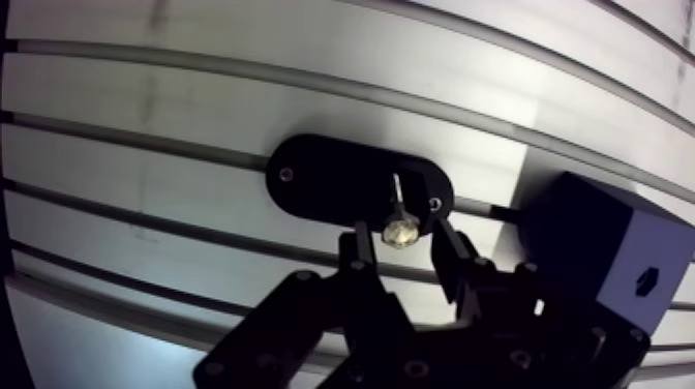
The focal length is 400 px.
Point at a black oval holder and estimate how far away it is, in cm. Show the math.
Pixel: (329, 173)
Edges: (266, 167), (452, 206)
Apparent size = sqrt((452 - 266)^2 + (206 - 167)^2) = 190 px
Physical size ≈ 10.4 cm
Distance = focal length * physical size / apparent size = 400 * 10.4 / 190 = 21.9 cm
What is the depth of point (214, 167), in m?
0.217
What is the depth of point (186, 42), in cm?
19.4
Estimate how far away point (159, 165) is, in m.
0.216
